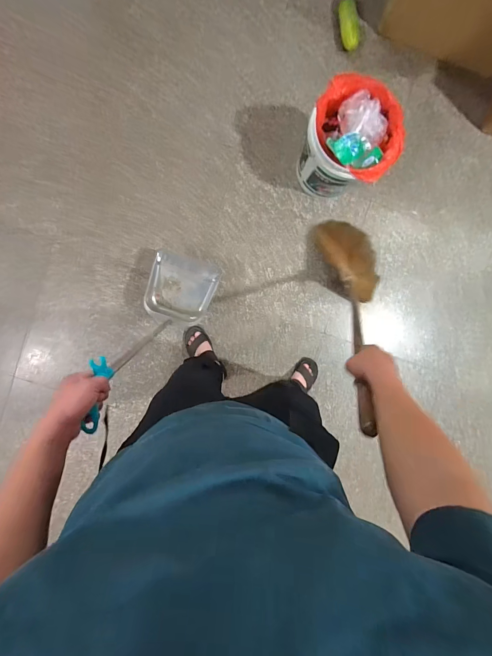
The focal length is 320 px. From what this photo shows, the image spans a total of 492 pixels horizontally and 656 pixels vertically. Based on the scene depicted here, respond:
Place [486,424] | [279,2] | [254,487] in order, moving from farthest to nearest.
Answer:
[486,424] > [279,2] > [254,487]

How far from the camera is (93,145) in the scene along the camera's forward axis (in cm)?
131.7

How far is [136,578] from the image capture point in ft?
0.62

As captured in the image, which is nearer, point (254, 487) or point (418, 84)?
point (254, 487)

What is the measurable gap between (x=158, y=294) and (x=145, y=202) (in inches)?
15.91

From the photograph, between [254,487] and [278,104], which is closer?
[254,487]

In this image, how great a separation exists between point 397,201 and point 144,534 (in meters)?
1.54

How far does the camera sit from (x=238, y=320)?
54.15 inches

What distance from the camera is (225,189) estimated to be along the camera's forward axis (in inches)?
52.55

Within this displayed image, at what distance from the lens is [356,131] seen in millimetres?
1012

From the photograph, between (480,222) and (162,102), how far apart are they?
4.745 ft

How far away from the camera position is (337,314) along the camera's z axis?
1.39 metres

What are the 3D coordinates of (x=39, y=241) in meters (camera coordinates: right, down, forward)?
(-0.842, -0.354, 1.288)

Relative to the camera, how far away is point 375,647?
0.517 feet

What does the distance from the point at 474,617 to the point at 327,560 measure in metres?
0.08

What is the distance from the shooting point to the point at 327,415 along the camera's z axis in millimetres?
1427

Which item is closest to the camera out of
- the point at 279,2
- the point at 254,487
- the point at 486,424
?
the point at 254,487

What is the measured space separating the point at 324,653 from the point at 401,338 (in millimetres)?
1423

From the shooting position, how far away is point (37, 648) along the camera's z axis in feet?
0.54

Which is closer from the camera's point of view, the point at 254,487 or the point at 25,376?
the point at 254,487

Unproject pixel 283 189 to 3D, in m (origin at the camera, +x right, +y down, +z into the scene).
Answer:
(0.160, -0.593, 1.351)

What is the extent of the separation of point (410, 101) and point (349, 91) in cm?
50.2

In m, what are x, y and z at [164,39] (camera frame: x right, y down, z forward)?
(-0.328, -1.169, 1.280)
